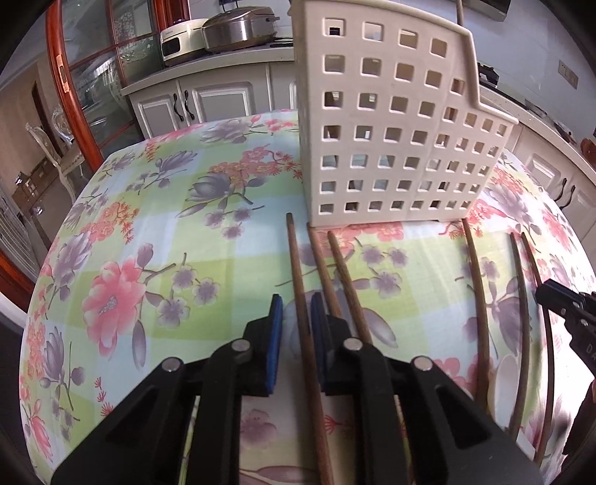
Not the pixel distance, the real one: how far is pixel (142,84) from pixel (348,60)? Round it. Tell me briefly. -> Roughly 105 centimeters.
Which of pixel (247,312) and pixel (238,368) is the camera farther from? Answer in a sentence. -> Pixel (247,312) is further.
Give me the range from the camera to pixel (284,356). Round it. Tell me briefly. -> Close to 12 centimeters.
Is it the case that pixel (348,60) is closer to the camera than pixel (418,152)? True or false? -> true
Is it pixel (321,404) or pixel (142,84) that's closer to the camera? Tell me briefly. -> Pixel (321,404), by the look of it.
